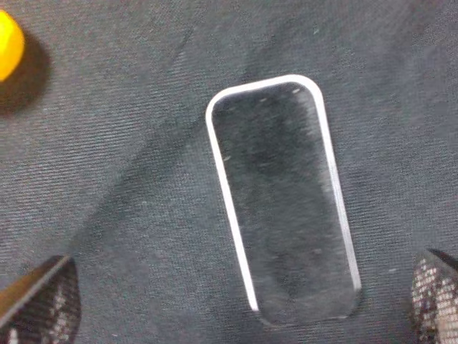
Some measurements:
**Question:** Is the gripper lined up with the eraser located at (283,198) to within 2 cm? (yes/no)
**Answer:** no

